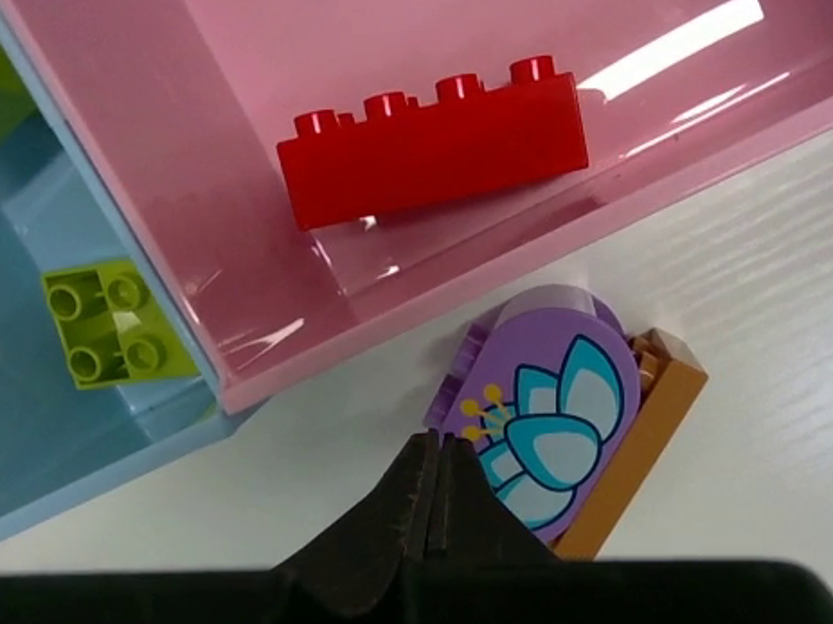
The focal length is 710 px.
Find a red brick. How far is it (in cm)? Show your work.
Position in the image: (432, 155)
Edges: (286, 181), (579, 110)
Apparent size = sqrt((579 - 286)**2 + (181 - 110)**2) = 301 px
Real size ~ 6.3 cm
Distance = focal length * real size / apparent size = 710 * 6.3 / 301 = 14.9 cm
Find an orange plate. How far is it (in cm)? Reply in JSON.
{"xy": [643, 419], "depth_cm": 16.0}
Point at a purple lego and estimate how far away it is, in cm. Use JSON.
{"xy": [549, 400], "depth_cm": 16.1}
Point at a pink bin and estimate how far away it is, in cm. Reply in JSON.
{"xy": [432, 299], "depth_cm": 11.2}
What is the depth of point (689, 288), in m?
0.179
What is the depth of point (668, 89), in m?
0.165
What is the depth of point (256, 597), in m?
0.034
